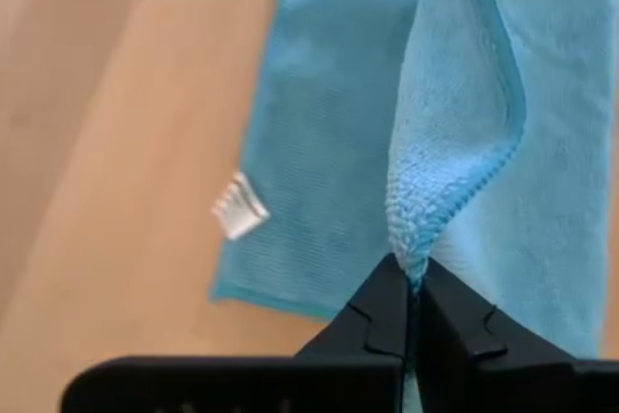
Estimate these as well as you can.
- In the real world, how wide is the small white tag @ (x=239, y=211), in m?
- About 0.020 meters across.
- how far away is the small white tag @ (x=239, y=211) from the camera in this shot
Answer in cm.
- Maybe 20.9 centimeters.
